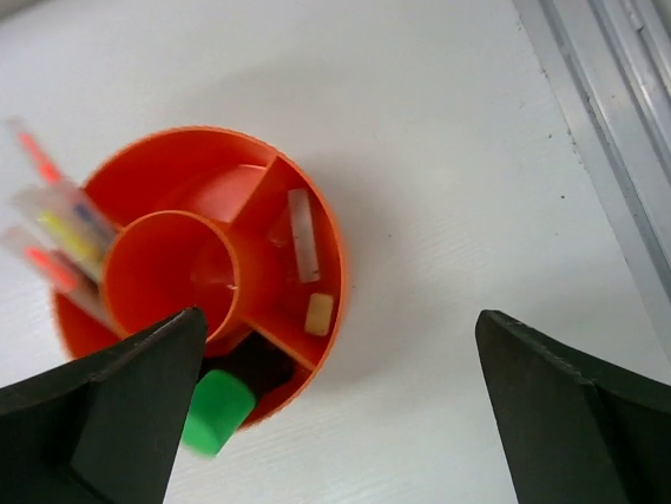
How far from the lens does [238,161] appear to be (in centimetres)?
27.2

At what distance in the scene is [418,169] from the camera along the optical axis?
303 mm

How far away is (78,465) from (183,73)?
297 millimetres

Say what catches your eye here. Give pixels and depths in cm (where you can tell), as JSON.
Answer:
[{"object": "pale stick", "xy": [303, 235], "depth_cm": 26.1}, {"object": "orange cup", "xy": [307, 191]}, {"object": "beige eraser", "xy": [318, 313], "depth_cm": 24.6}, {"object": "green-ended highlighter", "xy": [218, 410], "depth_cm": 19.6}, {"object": "metal rail", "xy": [625, 150], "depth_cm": 30.4}]

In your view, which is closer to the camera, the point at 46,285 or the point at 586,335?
the point at 586,335

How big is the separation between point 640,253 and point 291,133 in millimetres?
241

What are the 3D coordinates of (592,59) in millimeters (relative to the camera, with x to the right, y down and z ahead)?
(173, -129, 309)

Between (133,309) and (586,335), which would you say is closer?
(133,309)

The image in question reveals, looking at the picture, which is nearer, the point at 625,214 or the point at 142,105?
the point at 625,214

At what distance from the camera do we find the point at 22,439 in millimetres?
67

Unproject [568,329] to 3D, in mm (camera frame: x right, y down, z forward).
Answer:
(147, 49, 289)

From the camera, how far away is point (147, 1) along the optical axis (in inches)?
12.88

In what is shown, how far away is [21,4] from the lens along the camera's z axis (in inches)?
13.20

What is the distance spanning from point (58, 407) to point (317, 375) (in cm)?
24.0

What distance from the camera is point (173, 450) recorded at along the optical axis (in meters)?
0.125

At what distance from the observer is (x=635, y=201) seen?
11.84 inches

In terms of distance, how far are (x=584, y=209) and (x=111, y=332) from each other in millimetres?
288

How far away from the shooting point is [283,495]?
305mm
